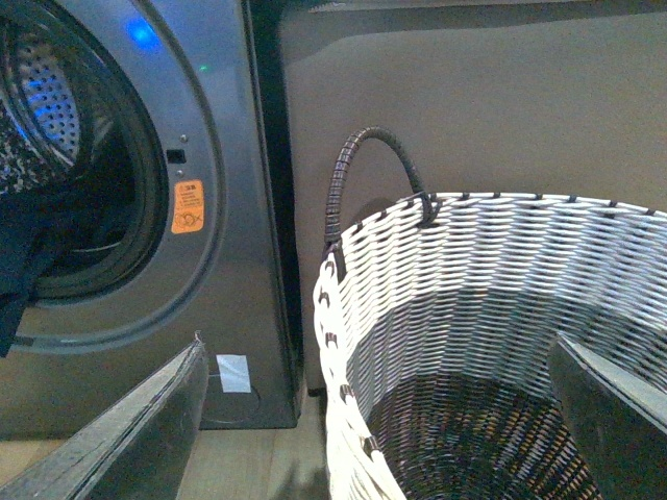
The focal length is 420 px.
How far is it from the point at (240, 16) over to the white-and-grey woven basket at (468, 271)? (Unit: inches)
I'd say 12.1 in.

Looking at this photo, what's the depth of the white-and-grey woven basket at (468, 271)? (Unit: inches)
Around 16.6 in.

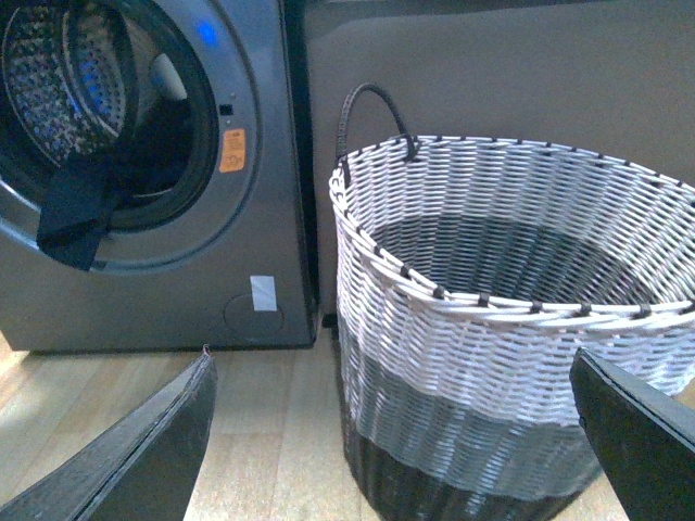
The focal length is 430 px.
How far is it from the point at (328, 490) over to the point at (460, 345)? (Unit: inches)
I'd say 16.9 in.

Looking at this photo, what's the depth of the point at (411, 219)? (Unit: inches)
Around 25.5 in.

